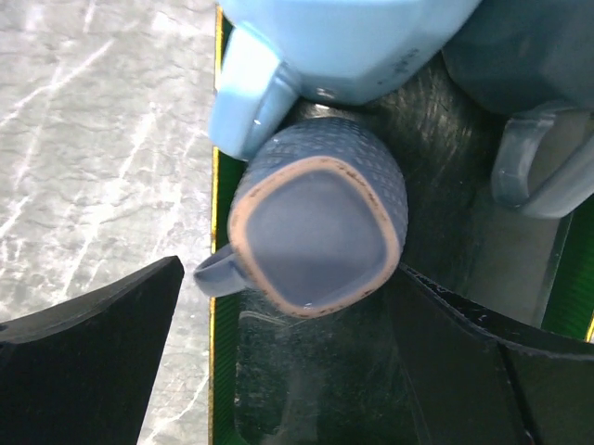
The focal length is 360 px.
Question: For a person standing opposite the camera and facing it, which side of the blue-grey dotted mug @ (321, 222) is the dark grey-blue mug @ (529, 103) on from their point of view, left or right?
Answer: Left.

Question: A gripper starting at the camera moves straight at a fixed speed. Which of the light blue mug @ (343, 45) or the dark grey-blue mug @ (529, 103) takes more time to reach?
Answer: The dark grey-blue mug.

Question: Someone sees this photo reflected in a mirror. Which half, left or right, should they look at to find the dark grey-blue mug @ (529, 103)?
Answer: Left.

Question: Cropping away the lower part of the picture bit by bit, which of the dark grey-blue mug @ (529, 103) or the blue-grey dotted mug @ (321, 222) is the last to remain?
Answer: The dark grey-blue mug.

